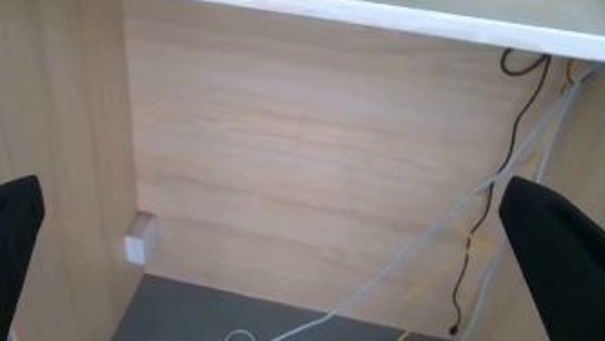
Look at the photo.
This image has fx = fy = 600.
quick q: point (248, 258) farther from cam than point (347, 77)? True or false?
true
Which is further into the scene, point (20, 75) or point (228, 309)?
point (228, 309)
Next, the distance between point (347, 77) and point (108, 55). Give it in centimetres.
38.1
